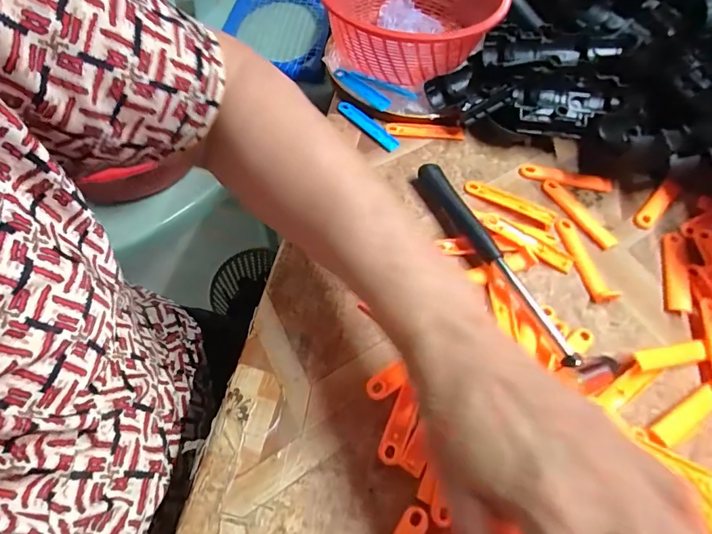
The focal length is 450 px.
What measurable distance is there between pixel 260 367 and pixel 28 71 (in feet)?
0.717

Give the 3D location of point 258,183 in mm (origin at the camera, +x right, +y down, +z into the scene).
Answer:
(-63, -54, 275)

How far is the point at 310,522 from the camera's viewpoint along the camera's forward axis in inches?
10.74

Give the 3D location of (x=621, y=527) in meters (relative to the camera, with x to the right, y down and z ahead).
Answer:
(0.096, 0.095, 0.193)

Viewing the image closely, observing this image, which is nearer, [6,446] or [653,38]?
[6,446]

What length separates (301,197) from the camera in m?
0.259

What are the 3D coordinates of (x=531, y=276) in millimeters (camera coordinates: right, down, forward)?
(135, 5, 377)

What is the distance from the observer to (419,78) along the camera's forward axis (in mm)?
461

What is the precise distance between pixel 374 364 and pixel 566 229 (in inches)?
8.10

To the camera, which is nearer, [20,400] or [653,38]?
[20,400]

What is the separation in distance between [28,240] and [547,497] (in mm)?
244

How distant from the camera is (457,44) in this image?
1.316 feet

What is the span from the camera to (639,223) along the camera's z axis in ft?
1.374

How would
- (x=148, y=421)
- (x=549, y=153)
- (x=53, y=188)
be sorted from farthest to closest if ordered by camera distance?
(x=549, y=153), (x=148, y=421), (x=53, y=188)

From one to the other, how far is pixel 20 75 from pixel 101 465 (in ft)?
0.703

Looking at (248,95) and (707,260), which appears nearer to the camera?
(248,95)

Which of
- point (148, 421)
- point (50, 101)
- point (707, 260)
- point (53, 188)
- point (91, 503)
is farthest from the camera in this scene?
point (707, 260)

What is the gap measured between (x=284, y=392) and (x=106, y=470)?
114 millimetres

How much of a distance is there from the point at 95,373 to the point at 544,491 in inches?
8.71

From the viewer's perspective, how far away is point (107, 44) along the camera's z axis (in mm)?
190

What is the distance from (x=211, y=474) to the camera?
0.273m

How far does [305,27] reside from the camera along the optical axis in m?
1.031

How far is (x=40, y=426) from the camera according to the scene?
198 mm
